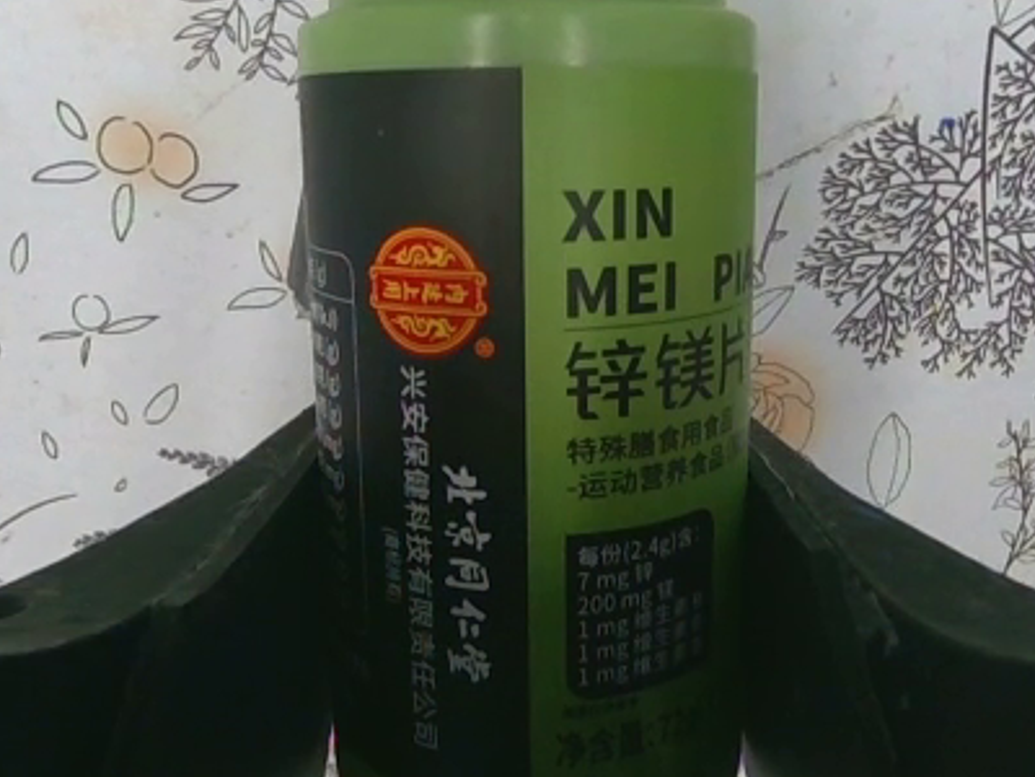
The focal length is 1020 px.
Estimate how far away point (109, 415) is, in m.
0.185
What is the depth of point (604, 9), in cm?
8.8
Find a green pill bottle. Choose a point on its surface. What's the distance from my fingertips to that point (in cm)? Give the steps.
Where the fingertips would meet: at (536, 425), depth ≈ 14.9 cm
Green pill bottle: at (529, 60), depth ≈ 8.7 cm
Ahead = object depth - fingertip depth = 8.7 - 14.9 = -6.2 cm
Right of the fingertips ≈ 0.0 cm
Down from the fingertips ≈ -3.9 cm
Distance = √(ahead² + right² + down²) = √((-6.2)² + 0.0² + (-3.9)²) = 7.3 cm
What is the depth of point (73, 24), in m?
0.157
